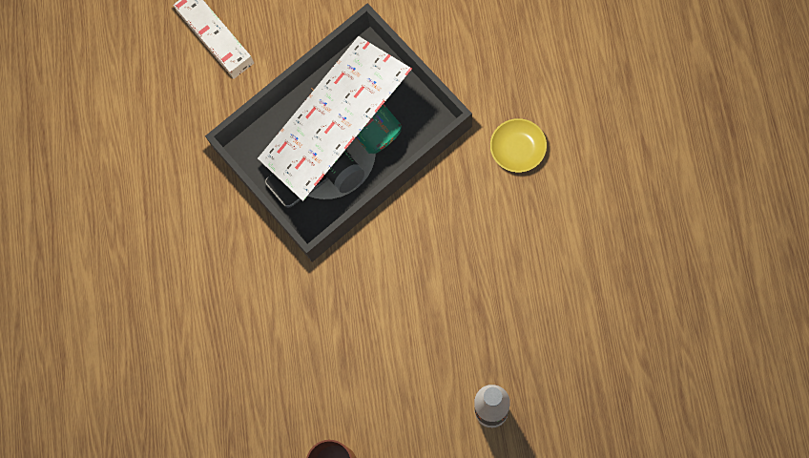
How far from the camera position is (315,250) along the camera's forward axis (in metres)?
2.198

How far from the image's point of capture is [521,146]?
227.2 cm

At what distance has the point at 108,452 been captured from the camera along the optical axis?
2.179 m

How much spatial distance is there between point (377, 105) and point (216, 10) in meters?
0.491

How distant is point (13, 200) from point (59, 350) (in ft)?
1.023

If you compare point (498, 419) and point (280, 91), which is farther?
point (280, 91)

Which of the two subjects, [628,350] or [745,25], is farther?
[745,25]

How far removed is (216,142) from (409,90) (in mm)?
385

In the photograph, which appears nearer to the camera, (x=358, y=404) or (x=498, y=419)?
(x=498, y=419)

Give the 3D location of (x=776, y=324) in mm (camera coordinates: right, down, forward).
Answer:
(670, 173, 2163)

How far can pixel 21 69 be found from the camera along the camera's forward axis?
2379 millimetres

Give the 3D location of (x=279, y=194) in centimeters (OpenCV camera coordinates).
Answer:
(-23.5, -6.5, 224.4)

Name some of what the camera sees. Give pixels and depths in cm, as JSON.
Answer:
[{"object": "bowl", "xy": [518, 145], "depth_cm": 227.2}, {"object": "box", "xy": [215, 35], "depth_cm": 232.9}]

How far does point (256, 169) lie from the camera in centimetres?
229.4

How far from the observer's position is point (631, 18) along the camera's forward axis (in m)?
2.327

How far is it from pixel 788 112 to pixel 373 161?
0.787 metres

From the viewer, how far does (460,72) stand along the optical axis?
232.0 centimetres

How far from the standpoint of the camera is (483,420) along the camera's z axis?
81.00 inches
